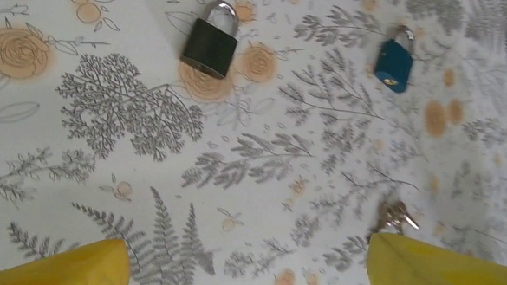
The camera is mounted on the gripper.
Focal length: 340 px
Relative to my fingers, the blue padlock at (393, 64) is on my right.
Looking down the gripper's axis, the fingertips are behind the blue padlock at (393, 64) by 9 in.
